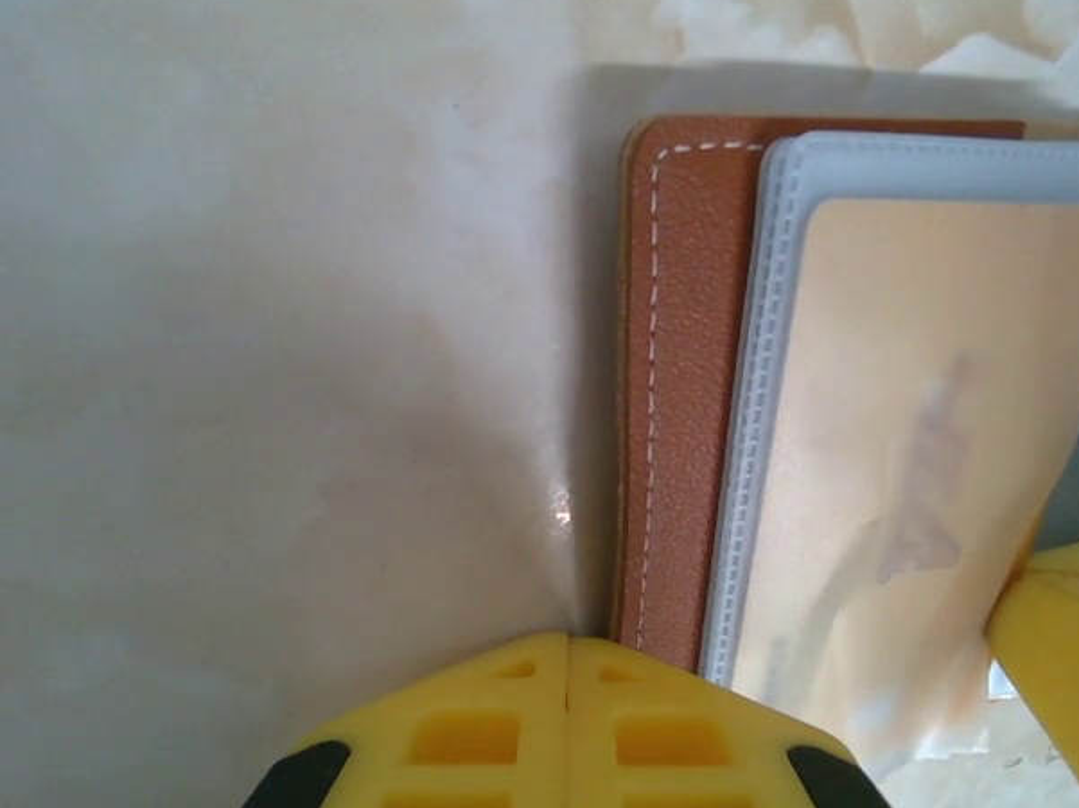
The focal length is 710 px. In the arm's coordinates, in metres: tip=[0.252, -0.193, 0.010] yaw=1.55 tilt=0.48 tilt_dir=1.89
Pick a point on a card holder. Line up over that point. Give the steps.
Card holder: pixel (683, 388)
Going straight down, the gripper lands at: (568, 669)
Error right in the image ≈ 0.010 m
Error up in the image ≈ 0.039 m
Image right, in the arm's axes = (cos(yaw), sin(yaw)) = (cos(1.55), sin(1.55)) = (0.021, 1.000)
Image up, in the arm's axes = (-sin(yaw), cos(yaw)) = (-1.000, 0.021)
Move = error right * image right + error up * image up = 0.010 * (0.021, 1.000) + 0.039 * (-1.000, 0.021) = (-0.039, 0.011) m
New position = tip + move = (0.252, -0.193) + (-0.039, 0.011) = (0.213, -0.182) m
Distance to move = sqrt((-0.039)^2 + 0.011^2) = 0.041 m
Lined up before the move (within 0.02 m)? 0.041 >= 0.02, so no
